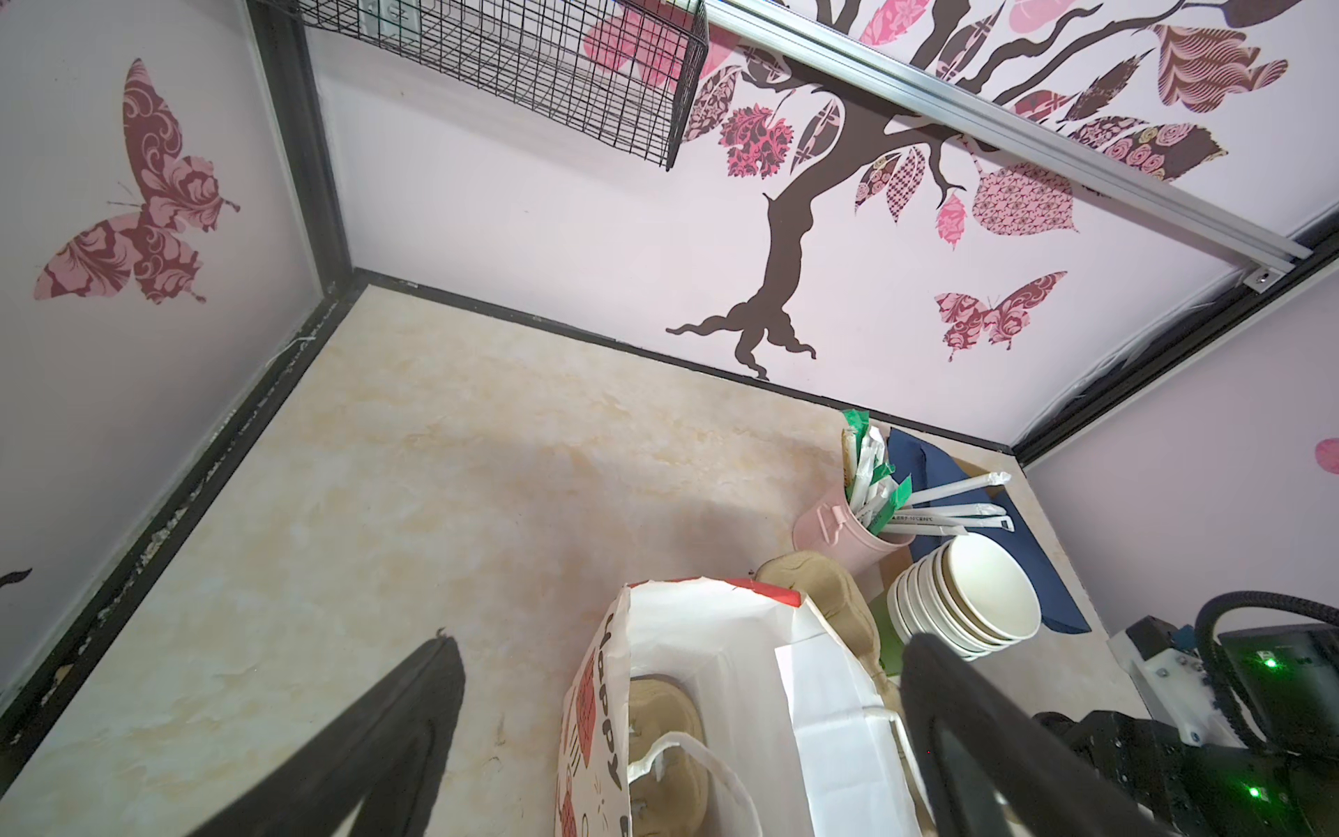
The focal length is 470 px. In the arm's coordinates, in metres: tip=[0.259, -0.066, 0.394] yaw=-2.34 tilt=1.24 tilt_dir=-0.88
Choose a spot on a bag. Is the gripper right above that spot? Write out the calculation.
Bag: at (834, 762)
Where the gripper would land: (523, 819)
Error right in the picture ≈ 0.136 m
Error up in the picture ≈ 0.011 m
Picture right, in the arm's axes = (cos(yaw), sin(yaw)) = (cos(-2.34), sin(-2.34)) = (-0.696, -0.718)
Picture up, in the arm's axes = (-sin(yaw), cos(yaw)) = (0.718, -0.696)
Move = error right × picture right + error up × picture up = 0.136 × (-0.696, -0.718) + 0.011 × (0.718, -0.696) = (-0.087, -0.105) m
Goal = tip + move = (0.259, -0.066) + (-0.087, -0.105) = (0.172, -0.171) m
Length of the move = √((-0.087)² + (-0.105)²) = 0.136 m
Lined up (within 0.02 m)? 0.136 ≥ 0.02, so no
